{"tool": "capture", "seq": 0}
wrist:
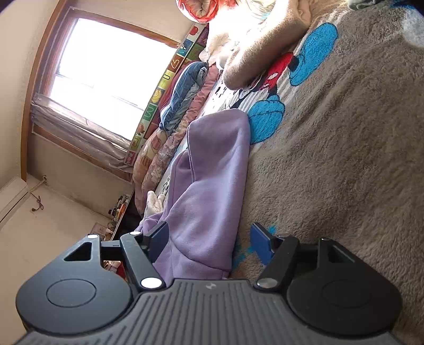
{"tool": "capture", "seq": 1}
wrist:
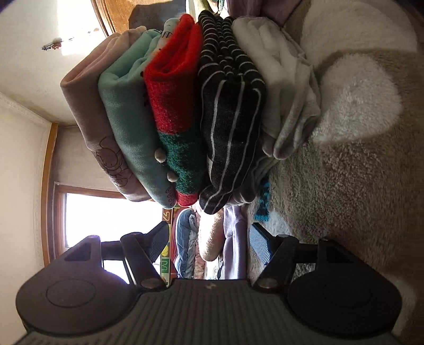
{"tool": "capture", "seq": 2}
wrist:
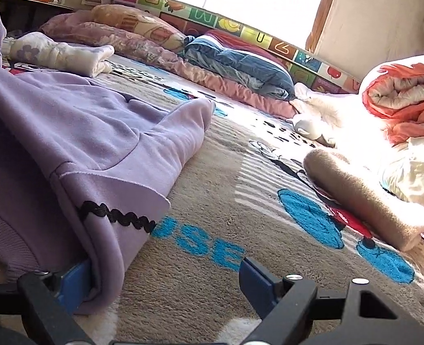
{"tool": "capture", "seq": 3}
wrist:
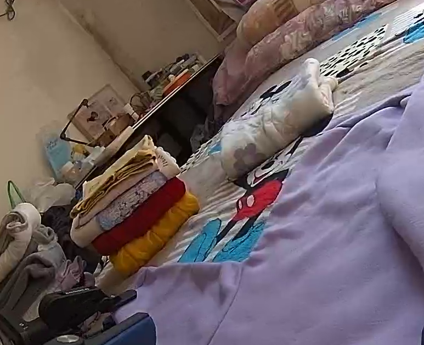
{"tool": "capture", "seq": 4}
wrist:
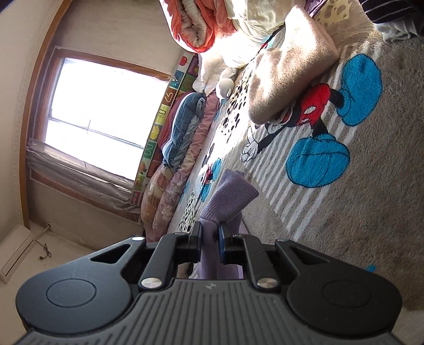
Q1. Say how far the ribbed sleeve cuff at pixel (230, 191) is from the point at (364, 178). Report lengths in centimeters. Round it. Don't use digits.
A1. fourteen centimetres

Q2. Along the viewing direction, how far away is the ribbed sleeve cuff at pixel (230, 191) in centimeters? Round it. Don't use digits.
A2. fourteen centimetres

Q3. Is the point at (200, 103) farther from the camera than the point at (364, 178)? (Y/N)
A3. Y

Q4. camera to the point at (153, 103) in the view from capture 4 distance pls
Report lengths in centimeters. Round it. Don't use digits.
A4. one hundred sixty-six centimetres

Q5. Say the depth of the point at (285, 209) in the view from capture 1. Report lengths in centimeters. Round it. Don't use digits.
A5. fifteen centimetres

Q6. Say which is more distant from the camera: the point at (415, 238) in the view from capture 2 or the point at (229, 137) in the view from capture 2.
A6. the point at (229, 137) in the view from capture 2

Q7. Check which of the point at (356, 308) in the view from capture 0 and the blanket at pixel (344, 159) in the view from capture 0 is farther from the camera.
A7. the blanket at pixel (344, 159) in the view from capture 0

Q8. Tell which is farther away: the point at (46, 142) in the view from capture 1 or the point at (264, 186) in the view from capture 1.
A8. the point at (46, 142) in the view from capture 1

